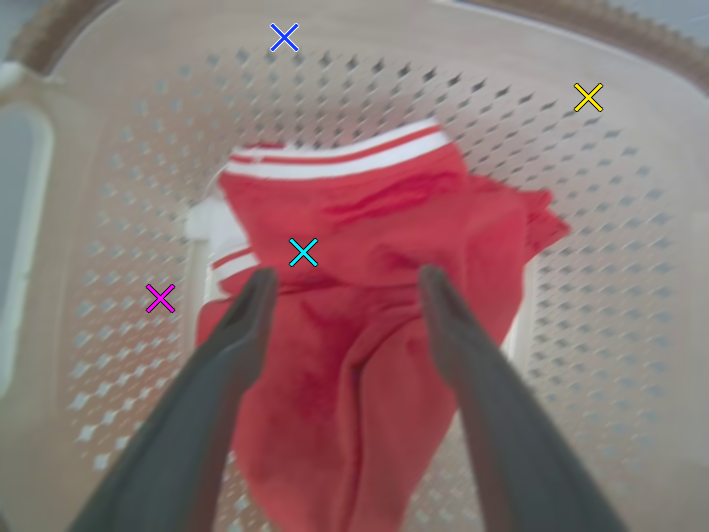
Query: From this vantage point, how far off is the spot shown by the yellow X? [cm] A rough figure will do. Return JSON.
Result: {"estimate_cm": 17}
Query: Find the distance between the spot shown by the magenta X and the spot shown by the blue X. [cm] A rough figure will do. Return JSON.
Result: {"estimate_cm": 15}
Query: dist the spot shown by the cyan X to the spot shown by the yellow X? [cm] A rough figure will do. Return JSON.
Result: {"estimate_cm": 16}
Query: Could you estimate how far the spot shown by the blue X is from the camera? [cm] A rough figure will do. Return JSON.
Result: {"estimate_cm": 16}
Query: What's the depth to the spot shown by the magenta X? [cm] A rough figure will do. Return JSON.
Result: {"estimate_cm": 21}
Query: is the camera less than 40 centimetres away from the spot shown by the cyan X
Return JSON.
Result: {"estimate": true}
